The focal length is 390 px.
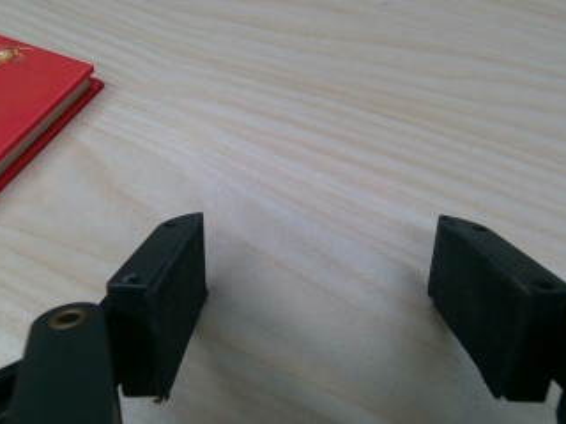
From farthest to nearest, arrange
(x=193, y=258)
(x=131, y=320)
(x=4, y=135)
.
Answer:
(x=4, y=135), (x=193, y=258), (x=131, y=320)

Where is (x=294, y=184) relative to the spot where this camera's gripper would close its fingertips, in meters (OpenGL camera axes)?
(-0.004, 0.015, -0.013)

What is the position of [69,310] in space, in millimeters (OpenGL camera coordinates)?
(-34, -16, -60)

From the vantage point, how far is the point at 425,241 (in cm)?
11.5

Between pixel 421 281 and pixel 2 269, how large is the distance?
0.120m

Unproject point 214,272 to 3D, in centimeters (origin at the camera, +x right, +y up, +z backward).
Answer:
(-1.9, -1.7, -10.9)

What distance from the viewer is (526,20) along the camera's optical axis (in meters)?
0.173

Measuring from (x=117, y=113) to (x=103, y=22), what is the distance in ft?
0.198

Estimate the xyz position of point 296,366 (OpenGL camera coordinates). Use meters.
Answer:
(0.003, -0.039, -0.096)

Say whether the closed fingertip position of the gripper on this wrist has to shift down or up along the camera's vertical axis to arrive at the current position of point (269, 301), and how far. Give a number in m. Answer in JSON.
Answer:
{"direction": "down", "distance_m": 0.018}

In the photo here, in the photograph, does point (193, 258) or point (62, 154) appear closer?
point (193, 258)

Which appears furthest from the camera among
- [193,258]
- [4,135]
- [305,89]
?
[305,89]

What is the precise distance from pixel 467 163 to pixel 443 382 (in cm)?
7.3

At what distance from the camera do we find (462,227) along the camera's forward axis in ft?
0.266

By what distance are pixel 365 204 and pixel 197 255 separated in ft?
0.195

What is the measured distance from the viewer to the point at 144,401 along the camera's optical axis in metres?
0.086

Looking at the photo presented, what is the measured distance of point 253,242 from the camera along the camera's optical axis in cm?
11.4

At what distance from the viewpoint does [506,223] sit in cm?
11.9

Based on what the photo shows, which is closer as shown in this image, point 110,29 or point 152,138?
point 152,138

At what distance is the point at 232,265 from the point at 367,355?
0.044 m

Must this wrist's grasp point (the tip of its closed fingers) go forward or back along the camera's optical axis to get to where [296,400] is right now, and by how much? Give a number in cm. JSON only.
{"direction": "back", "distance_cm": 2.0}

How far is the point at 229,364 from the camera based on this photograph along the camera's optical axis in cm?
9.7

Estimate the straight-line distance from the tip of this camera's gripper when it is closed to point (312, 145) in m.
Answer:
0.037

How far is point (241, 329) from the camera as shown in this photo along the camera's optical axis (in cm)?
10.1

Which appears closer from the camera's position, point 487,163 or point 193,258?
point 193,258

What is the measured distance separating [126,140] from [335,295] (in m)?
0.089

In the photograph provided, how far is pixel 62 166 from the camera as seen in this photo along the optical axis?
128mm
